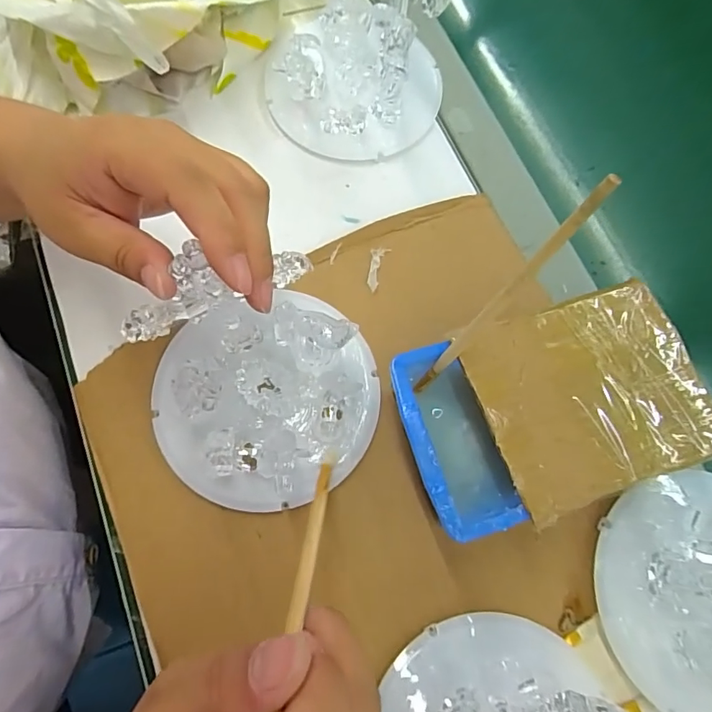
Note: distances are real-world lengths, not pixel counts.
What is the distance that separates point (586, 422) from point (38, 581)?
277 mm

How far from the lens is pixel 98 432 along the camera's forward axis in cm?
28.6

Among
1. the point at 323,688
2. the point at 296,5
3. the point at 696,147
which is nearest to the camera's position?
the point at 323,688

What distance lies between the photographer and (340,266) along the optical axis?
12.68 inches

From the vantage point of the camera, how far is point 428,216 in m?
0.334

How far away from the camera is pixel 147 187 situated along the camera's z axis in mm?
176

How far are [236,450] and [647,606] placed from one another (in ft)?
0.780

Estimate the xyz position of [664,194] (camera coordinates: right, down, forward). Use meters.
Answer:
(0.307, -0.160, 0.475)

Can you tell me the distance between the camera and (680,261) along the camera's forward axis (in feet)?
1.614

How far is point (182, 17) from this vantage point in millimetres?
298

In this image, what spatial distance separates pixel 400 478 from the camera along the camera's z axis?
286mm

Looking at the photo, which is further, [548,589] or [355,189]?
[355,189]

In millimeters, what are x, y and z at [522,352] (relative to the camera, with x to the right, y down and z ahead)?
(87, -2, 252)

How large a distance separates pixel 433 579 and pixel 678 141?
1.459ft

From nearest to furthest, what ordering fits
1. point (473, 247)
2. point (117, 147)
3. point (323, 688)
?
point (323, 688) → point (117, 147) → point (473, 247)

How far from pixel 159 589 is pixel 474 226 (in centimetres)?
29.6

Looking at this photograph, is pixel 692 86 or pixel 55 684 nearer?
pixel 55 684

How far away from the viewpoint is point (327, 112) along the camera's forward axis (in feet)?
1.134

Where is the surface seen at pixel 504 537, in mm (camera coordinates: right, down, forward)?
(85, 103, 278)

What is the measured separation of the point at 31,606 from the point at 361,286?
0.242 metres

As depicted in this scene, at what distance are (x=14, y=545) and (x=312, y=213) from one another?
252mm

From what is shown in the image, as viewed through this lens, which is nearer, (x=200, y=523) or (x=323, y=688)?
(x=323, y=688)

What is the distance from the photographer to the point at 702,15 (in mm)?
403
